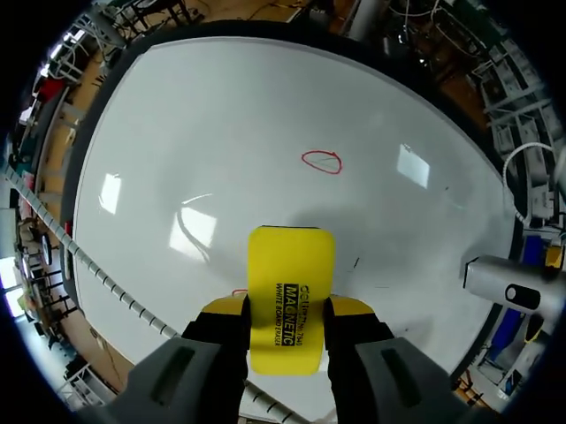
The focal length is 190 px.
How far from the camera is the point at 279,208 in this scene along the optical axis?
171 millimetres

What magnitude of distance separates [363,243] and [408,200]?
0.235 ft

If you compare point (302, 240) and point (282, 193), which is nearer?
point (302, 240)

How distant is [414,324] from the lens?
176 mm

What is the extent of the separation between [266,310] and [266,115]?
17.3 centimetres

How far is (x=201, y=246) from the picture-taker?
0.170 meters

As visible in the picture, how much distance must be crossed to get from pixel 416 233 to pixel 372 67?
22.0cm

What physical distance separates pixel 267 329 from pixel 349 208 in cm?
12.9

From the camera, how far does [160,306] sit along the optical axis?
0.559ft

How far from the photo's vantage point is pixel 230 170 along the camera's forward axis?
0.170 m

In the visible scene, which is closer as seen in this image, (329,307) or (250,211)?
(329,307)

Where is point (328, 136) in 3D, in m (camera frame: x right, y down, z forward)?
(0.041, -0.080, 0.171)

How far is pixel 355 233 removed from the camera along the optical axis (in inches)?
6.79

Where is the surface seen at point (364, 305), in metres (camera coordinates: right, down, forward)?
(0.041, 0.047, 0.085)

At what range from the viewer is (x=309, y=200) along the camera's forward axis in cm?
17.1

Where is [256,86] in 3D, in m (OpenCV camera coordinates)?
(-0.034, -0.145, 0.169)

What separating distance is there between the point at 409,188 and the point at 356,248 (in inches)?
3.56

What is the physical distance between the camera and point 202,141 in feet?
0.554

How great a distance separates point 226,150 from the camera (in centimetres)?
17.0

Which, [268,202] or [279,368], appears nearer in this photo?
[279,368]

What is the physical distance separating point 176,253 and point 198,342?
14.3 centimetres
